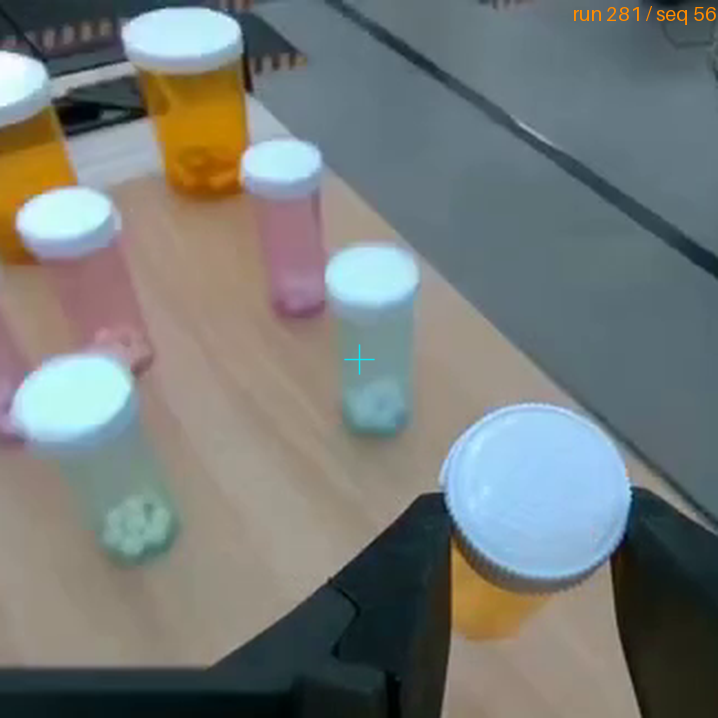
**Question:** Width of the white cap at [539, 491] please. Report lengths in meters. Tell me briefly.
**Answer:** The width of the white cap at [539, 491] is 0.026 m.

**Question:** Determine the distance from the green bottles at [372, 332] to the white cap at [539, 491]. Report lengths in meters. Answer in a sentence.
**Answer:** Measured in 3D, the distance from the green bottles at [372, 332] to the white cap at [539, 491] is 0.117 m.

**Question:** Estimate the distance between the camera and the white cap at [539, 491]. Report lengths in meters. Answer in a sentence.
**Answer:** The camera sees the white cap at [539, 491] at a depth of 0.098 m.

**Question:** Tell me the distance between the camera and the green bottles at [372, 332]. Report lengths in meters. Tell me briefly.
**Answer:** The green bottles at [372, 332] sit 0.205 m from the camera.

